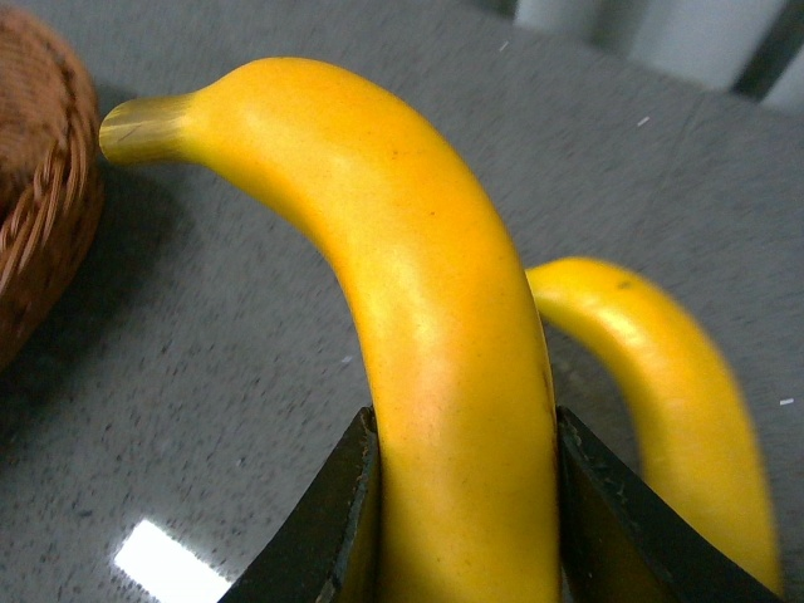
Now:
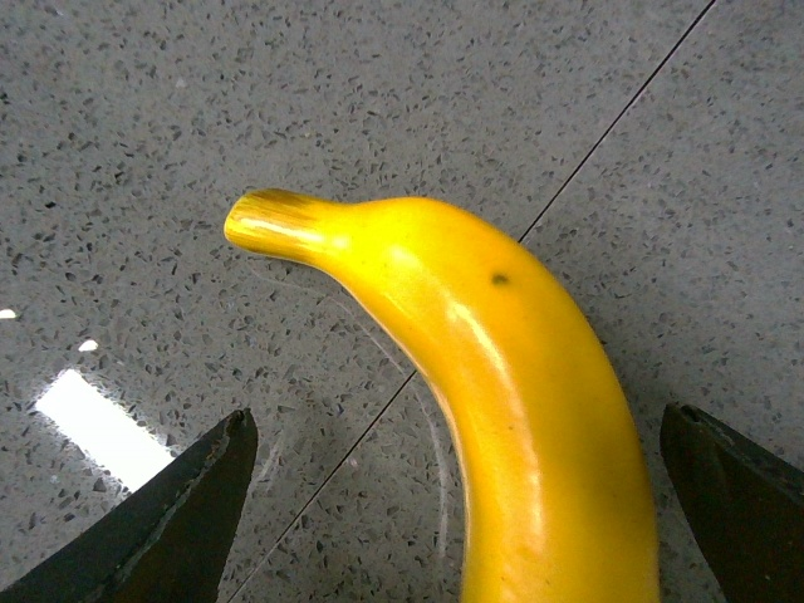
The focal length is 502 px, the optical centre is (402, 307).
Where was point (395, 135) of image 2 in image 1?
[534, 234]
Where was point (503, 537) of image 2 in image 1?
[666, 396]
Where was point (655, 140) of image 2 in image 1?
[678, 213]
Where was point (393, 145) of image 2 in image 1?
[535, 239]
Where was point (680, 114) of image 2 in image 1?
[688, 198]
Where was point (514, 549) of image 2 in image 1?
[673, 400]
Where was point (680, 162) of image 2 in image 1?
[696, 223]
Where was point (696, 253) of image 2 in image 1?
[720, 268]
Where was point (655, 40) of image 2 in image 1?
[662, 162]
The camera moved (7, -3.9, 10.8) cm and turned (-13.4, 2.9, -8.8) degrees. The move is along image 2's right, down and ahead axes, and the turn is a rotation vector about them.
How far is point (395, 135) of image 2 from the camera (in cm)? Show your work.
Match in image 1: (534, 234)
Lens distortion: small
Without the rotation = (534, 234) rotated by (13.4, -2.9, 8.8) degrees = (533, 131)
Disparity in x = 533 - 395 = 138 px
Pixels from centre = 533 - 402 = 131 px
Depth = (focal length × move right - pixels from centre × move ahead) / disparity = (502 × 7 - 131 × 10.8) / 138 = (3514 - 1414.8) / 138 = 2099.2 / 138 = 15.2 cm
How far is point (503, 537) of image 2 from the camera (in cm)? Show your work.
Match in image 1: (666, 396)
Lens distortion: small
Without the rotation = (666, 396) rotated by (13.4, -2.9, 8.8) degrees = (622, 313)
Disparity in y = 313 - 537 = -224 px
Pixels from centre = 313 - 307 = 6 px
Depth = (focal length × move down - pixels from centre × move ahead) / disparity = (502 × (-3.9) - 6 × 10.8) / (-224) = (-1957.8 - 64.8) / (-224) = -2022.6 / (-224) = 9.0 cm
